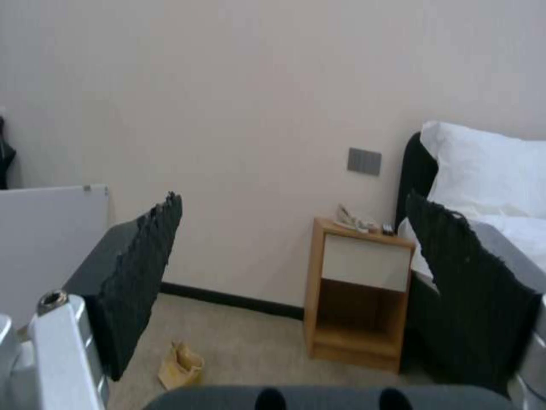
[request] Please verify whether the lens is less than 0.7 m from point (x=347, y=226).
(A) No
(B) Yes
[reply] A
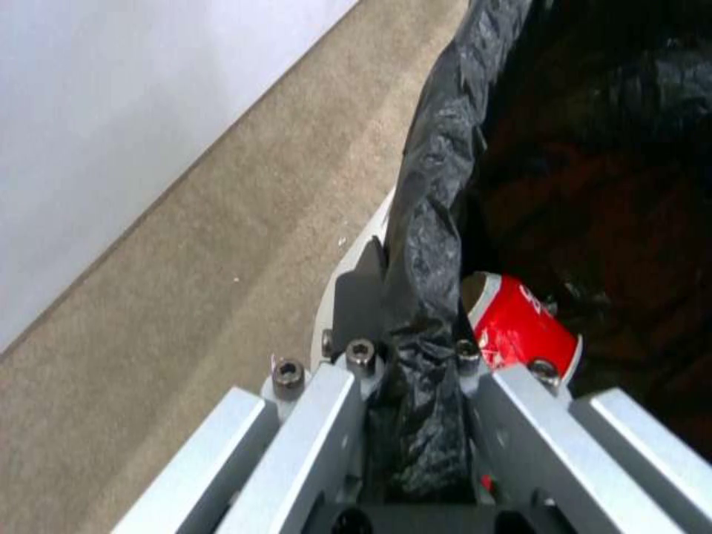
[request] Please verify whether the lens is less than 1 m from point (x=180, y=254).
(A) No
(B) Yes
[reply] B
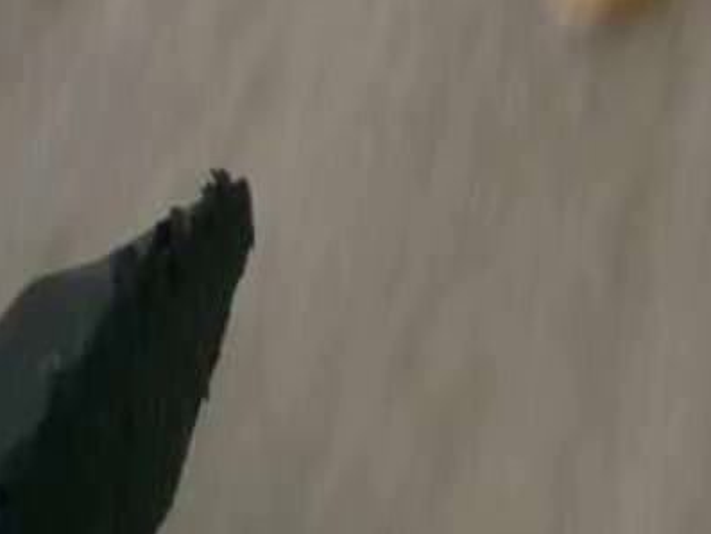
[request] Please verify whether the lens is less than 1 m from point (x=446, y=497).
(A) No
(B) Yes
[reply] B
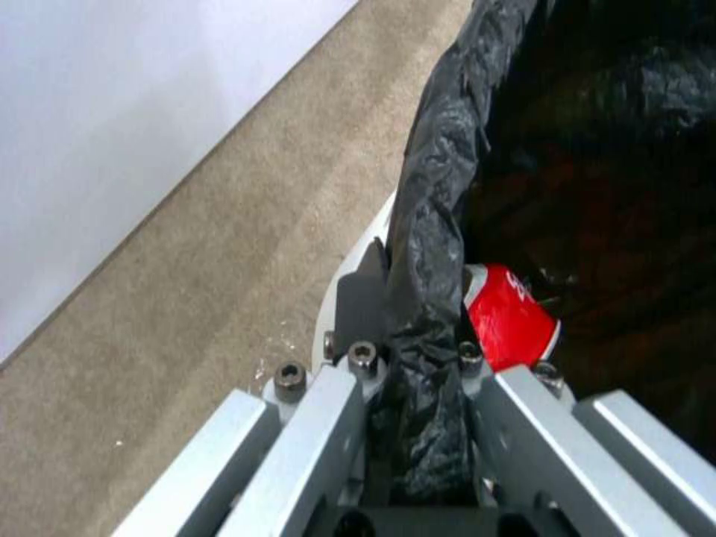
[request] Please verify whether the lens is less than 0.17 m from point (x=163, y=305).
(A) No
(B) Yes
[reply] A
